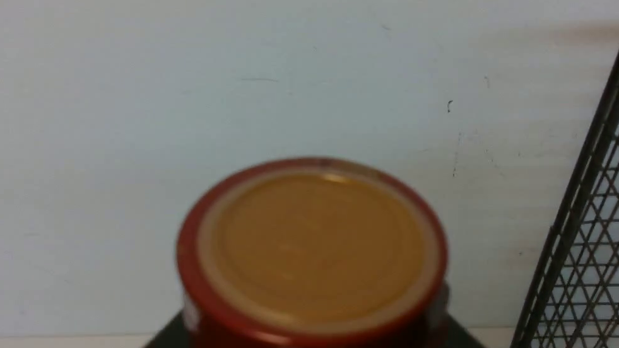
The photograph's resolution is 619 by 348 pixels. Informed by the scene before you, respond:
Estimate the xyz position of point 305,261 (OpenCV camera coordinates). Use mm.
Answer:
(0, 11, 74)

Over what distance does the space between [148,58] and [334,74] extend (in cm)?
7.5

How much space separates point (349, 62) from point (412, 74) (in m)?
0.026

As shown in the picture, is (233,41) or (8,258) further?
(8,258)

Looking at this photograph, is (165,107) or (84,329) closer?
(165,107)

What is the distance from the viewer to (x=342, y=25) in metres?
0.218

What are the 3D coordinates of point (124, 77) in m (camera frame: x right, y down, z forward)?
(-0.076, -0.040, 0.234)

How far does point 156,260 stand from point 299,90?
0.132 meters

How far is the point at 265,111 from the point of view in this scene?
9.64 inches

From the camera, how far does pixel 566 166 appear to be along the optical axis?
26.5 cm

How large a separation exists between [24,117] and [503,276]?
25.3cm

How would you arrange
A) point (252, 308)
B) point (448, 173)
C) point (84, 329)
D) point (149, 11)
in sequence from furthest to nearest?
point (84, 329) > point (448, 173) > point (149, 11) > point (252, 308)

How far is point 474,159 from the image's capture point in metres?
0.258

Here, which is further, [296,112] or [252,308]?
[296,112]

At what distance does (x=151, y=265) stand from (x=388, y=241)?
25.4 cm

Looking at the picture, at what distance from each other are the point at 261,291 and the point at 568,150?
0.227 m

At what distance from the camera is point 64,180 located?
27.1cm

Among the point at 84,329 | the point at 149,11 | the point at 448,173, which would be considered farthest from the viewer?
the point at 84,329

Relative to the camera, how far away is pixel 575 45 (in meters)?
0.224

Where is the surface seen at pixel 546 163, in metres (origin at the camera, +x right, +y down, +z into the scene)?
(0.109, -0.005, 0.264)

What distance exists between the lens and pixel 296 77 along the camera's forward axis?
0.765ft

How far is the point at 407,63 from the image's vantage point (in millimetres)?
227

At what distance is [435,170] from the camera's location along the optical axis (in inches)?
10.37
